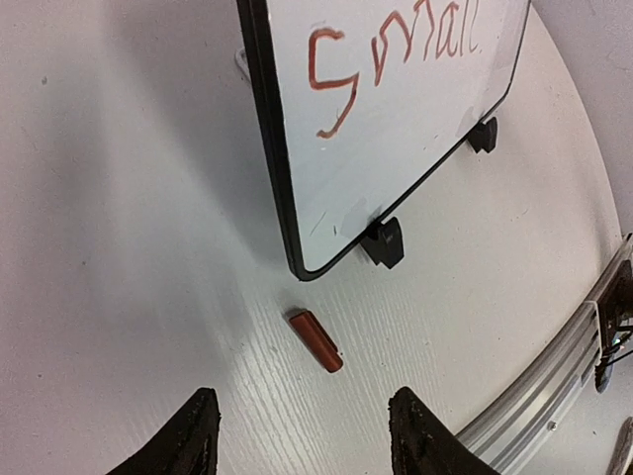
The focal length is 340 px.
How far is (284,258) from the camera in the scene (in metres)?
0.193

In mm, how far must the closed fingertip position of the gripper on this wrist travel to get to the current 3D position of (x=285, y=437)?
109

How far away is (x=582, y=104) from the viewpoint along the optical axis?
0.453 m

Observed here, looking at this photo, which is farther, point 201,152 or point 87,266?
point 201,152

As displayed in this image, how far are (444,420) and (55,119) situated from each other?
1.111 ft

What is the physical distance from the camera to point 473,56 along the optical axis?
172mm

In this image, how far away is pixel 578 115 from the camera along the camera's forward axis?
429 mm

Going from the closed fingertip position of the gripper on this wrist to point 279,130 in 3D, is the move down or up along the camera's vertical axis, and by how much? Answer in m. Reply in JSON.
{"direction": "up", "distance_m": 0.082}

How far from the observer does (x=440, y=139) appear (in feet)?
0.656

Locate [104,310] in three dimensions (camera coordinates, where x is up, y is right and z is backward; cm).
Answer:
(-4.1, -10.6, -15.1)

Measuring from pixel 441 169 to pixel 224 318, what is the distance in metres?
0.198

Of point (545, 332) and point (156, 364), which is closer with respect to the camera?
point (156, 364)

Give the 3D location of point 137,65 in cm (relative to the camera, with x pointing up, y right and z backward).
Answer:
(10.3, -10.6, -17.5)

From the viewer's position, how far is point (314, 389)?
0.187m

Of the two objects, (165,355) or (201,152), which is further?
(201,152)

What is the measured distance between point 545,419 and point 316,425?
267 millimetres

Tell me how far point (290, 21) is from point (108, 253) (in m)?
0.144

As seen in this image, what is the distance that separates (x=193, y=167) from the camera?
7.11 inches

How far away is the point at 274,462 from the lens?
170 mm

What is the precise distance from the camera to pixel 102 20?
0.168 meters

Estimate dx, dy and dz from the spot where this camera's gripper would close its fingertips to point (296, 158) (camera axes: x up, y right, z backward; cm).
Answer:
(7.6, -0.4, -1.6)

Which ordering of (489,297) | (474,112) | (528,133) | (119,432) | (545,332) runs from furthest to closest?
(528,133)
(545,332)
(489,297)
(474,112)
(119,432)

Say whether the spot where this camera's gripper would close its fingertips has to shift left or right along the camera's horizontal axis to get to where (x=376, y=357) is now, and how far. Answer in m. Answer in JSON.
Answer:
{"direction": "right", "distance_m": 0.044}

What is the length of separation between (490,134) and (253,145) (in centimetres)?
19.2

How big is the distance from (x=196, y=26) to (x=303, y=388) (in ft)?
0.803

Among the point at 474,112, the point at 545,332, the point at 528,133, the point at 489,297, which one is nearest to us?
the point at 474,112

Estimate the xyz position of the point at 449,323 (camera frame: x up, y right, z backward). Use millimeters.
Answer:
(-69, 107, -234)
